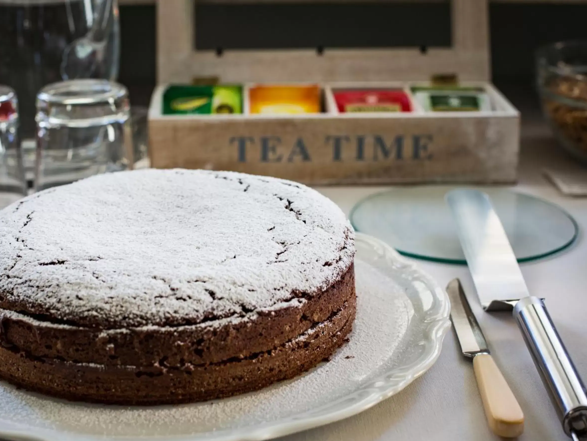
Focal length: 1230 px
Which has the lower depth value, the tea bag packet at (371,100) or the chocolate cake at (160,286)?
chocolate cake
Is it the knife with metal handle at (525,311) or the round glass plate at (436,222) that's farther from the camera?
round glass plate
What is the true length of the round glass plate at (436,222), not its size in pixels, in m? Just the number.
0.171
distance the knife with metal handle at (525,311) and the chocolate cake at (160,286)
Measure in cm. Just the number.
22.6
